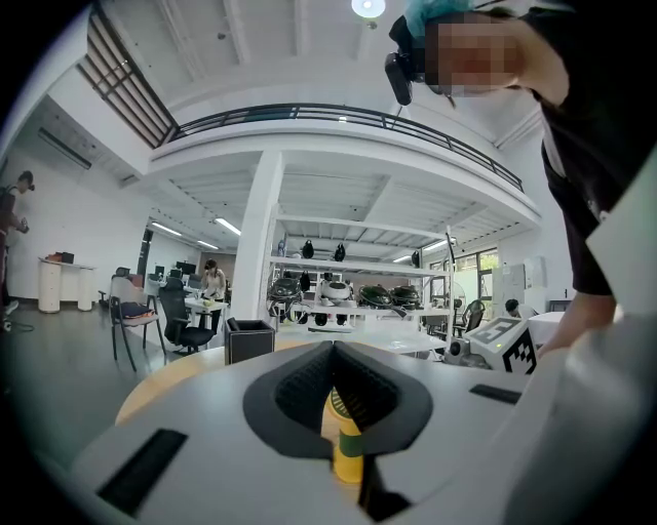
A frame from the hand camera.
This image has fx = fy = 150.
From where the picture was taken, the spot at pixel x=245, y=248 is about 1.3 meters away.
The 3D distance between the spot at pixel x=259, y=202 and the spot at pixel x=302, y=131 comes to 1.0 meters.
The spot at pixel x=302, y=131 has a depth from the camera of 1.4 meters.
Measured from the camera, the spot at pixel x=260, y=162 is 1.4 meters away.
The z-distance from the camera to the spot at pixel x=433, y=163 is 1.6 meters.
